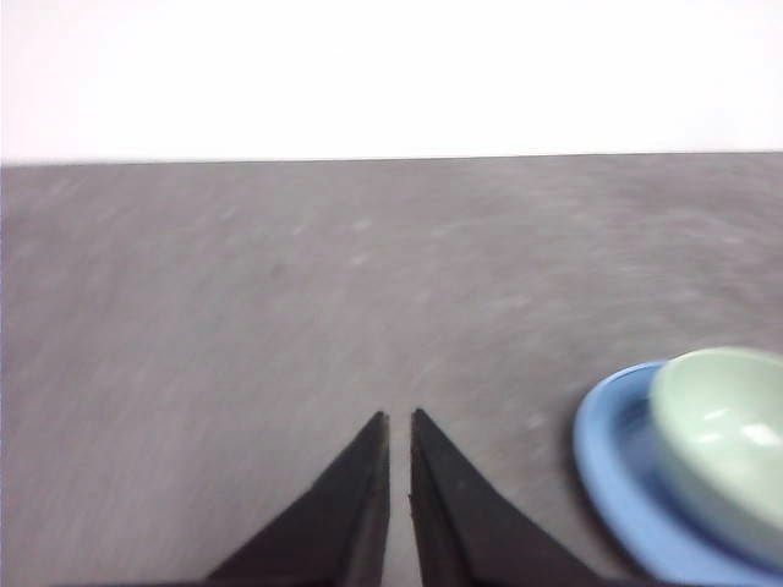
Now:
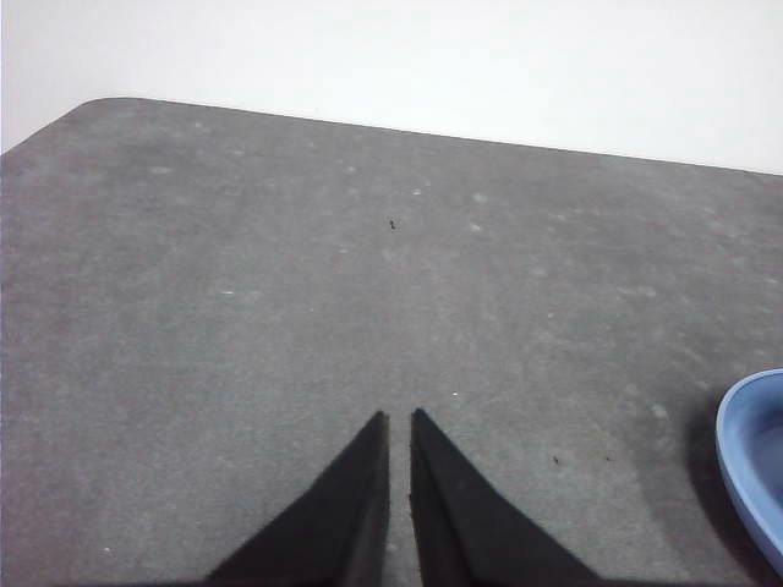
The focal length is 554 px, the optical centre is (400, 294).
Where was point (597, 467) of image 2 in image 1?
hidden
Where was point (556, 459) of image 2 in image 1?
hidden
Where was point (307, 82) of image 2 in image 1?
[169, 126]
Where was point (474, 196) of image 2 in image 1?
[354, 224]
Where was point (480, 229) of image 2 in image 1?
[364, 260]
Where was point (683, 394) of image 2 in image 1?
[555, 399]
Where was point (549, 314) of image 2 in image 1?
[434, 342]
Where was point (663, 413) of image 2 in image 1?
[540, 423]
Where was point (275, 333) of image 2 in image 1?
[168, 418]
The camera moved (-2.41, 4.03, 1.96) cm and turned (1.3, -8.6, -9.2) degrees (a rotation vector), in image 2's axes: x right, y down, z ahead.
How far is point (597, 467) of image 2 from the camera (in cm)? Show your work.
In image 1: hidden, so can't triangulate
Estimated depth: about 28.1 cm
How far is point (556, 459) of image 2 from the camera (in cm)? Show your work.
In image 1: hidden, so can't triangulate
Estimated depth: about 28.3 cm
